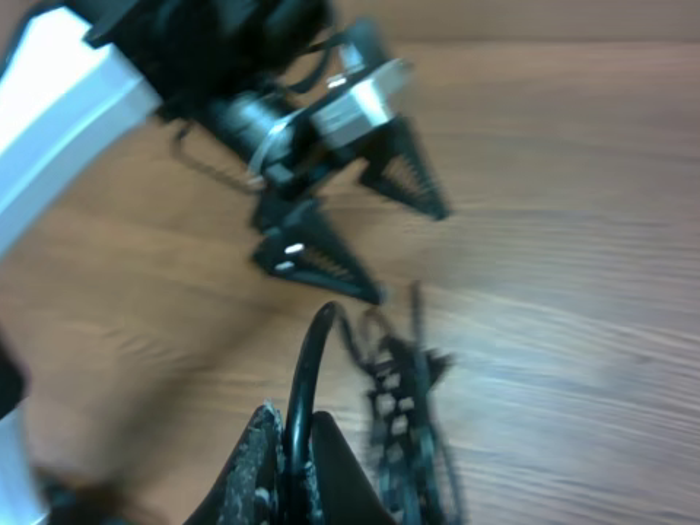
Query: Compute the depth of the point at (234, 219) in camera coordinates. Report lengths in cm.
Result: 67.8 centimeters
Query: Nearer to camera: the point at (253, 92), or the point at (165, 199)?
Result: the point at (253, 92)
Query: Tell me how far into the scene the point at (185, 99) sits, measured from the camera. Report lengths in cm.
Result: 27.4 centimeters
